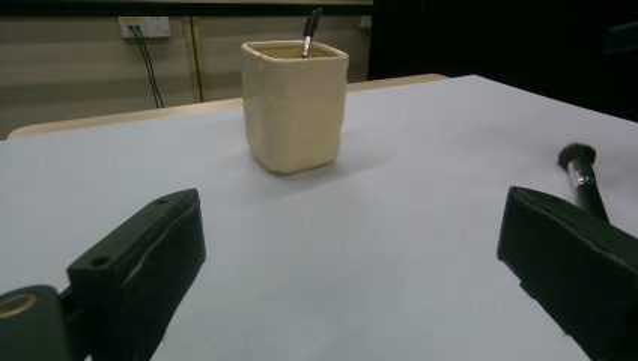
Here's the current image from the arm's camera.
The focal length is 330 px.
1. In the actual world, the brush at (581, 176) is how far from the cup at (297, 106) (inches)? Tell me briefly.
~11.3 inches
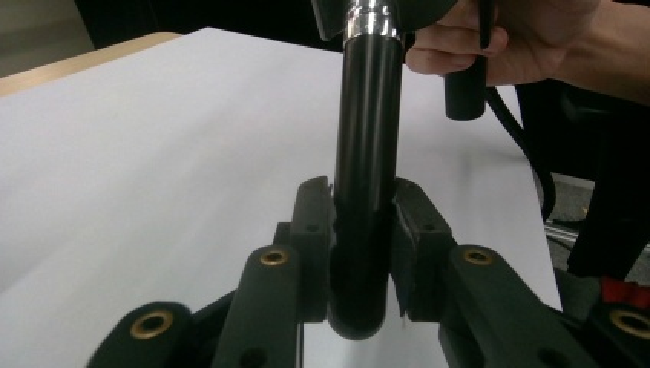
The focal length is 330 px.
2. In the actual world, the spot at (506, 49) is how far from the brush handle at (367, 207) (inches)? Tell me briefly.
~7.0 inches
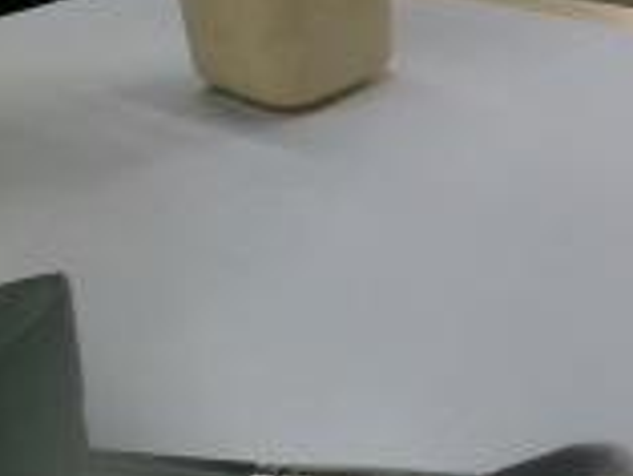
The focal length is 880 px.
3. In the actual world, the spot at (191, 94) is how far from the spot at (433, 219) (inches)? Tell me briefly.
~7.2 inches
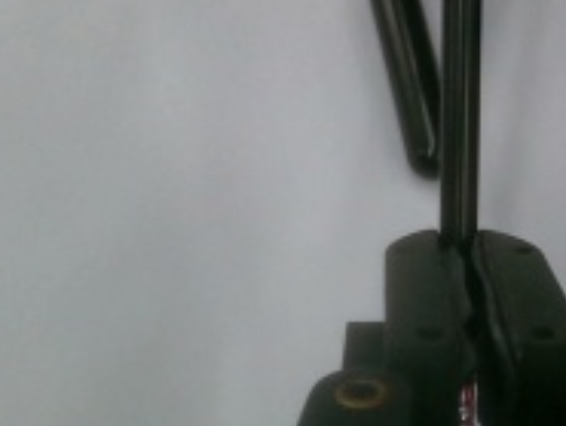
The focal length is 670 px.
4. In the actual world, the thicker black-handled brush at (402, 29) is how far from the spot at (215, 381) (inches)? Tell me briefly.
~4.7 inches
